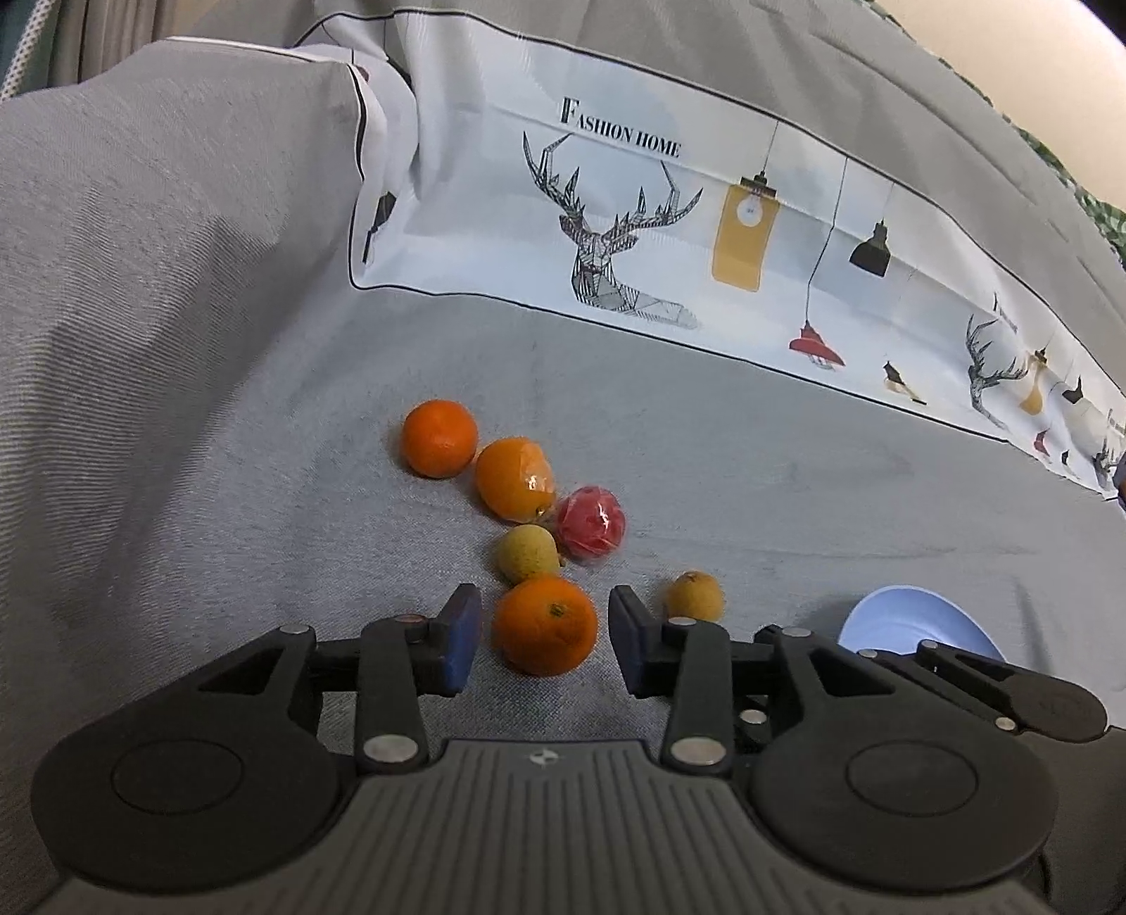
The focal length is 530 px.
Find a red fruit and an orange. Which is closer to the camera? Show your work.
Red fruit: pixel (588, 519), depth ≈ 22.8 cm
Orange: pixel (545, 623), depth ≈ 18.0 cm
Comparison: 18.0 < 22.8
Closer: orange
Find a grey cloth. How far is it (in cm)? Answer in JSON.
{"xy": [205, 398], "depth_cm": 17.3}
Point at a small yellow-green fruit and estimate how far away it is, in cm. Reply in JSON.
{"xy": [694, 595], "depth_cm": 21.8}
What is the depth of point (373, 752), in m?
0.059
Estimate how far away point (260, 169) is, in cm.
16.4
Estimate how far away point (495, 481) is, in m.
0.233
